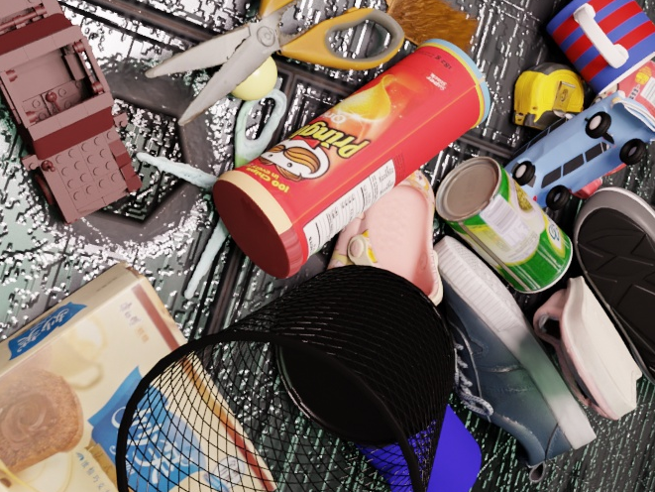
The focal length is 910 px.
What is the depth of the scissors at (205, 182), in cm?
69.1
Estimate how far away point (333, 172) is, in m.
0.64
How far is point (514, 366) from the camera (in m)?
0.75
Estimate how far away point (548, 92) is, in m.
0.80
